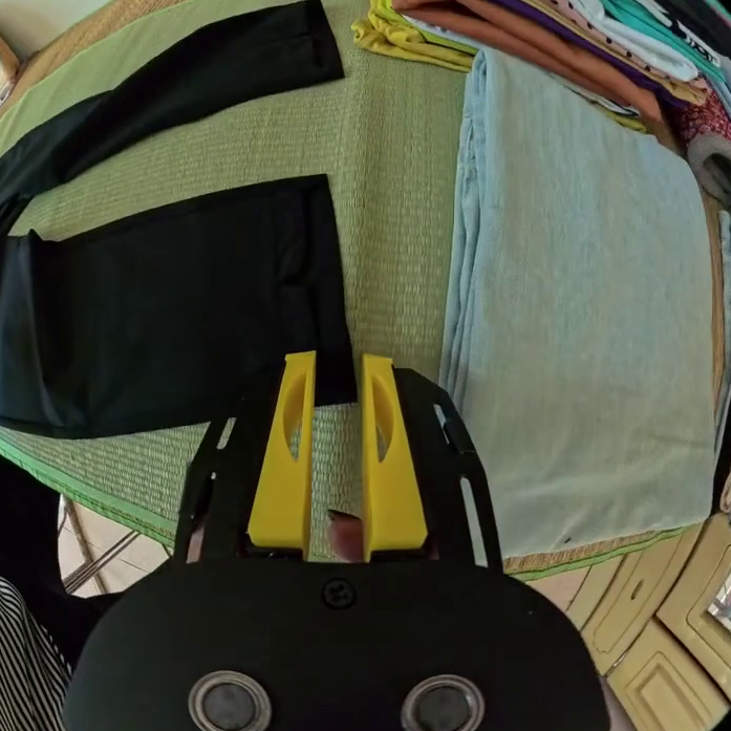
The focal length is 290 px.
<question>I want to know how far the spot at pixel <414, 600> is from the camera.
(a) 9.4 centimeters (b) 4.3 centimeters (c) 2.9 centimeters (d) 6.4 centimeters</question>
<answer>b</answer>
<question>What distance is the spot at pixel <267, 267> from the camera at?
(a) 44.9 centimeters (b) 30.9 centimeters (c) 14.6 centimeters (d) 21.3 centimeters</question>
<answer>c</answer>
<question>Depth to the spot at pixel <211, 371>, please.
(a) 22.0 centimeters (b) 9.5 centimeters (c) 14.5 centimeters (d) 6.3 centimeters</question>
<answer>c</answer>
